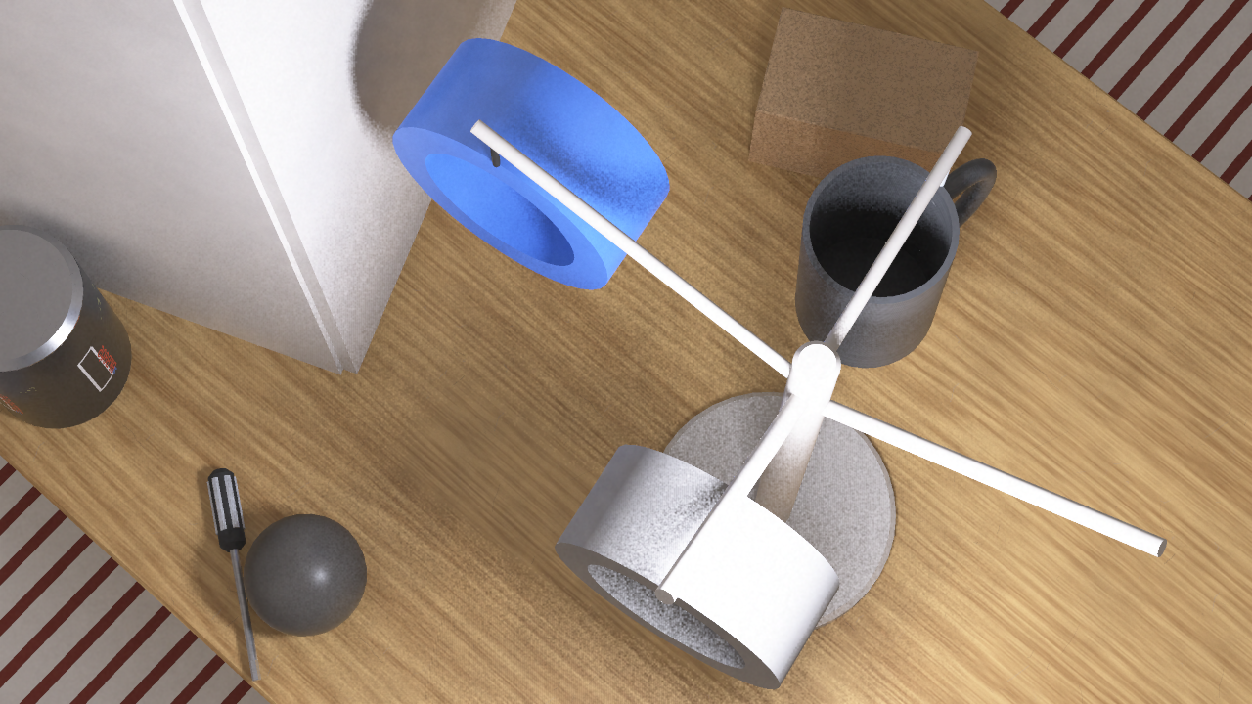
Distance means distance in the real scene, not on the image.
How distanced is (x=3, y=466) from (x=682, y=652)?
0.894 m

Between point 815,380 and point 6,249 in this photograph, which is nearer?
point 815,380

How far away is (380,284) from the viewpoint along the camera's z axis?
3.470 feet

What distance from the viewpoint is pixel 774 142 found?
3.541 ft

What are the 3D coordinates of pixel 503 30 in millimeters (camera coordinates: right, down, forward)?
(-68, -178, 1134)

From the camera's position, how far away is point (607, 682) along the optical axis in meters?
1.026

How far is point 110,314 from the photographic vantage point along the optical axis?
103.3 cm

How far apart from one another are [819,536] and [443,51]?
1.010 ft

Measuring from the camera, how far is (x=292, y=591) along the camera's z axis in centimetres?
98.2

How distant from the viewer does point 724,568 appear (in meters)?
0.788

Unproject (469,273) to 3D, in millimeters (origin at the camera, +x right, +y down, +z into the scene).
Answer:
(-84, -42, 1092)

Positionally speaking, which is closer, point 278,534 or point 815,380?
point 815,380

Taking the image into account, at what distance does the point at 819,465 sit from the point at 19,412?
1.336 feet

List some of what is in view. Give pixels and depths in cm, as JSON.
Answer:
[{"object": "screwdriver", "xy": [233, 544], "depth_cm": 103.4}]

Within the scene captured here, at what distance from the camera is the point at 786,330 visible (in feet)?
3.551

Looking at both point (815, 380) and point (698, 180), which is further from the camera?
point (698, 180)

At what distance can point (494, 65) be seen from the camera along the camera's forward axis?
0.832m

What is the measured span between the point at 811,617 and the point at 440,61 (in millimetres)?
362
